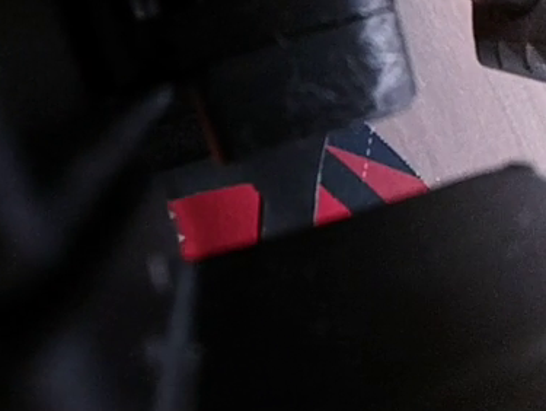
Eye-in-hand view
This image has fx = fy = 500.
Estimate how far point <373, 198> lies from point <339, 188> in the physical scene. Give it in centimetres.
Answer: 1.0 cm
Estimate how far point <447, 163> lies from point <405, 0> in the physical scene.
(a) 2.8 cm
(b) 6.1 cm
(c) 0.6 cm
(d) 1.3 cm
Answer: (b)
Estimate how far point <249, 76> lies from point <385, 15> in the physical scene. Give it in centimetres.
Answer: 1.4 cm
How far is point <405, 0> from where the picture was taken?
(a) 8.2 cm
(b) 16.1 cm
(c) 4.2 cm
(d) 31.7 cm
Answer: (b)
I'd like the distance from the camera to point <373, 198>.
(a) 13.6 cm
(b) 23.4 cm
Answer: (a)
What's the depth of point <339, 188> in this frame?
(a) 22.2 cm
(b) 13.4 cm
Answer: (b)
